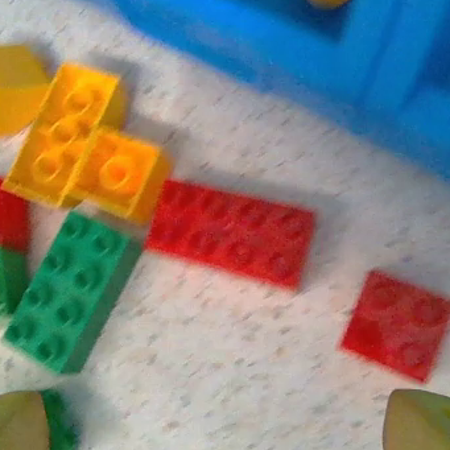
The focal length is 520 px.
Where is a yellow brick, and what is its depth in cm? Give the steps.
Position in the image: (9, 81)
Endpoints: (9, 45), (9, 133)
Span in the image = 133 - 45 = 88 px
Real span ≈ 4.3 cm
Depth = focal length * real span / span in the image = 520 * 4.3 / 88 = 25.4 cm
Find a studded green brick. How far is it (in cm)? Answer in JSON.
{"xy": [62, 428], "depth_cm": 21.5}
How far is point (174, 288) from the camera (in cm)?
22.3
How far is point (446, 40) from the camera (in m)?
0.163
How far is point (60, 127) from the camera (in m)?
0.231
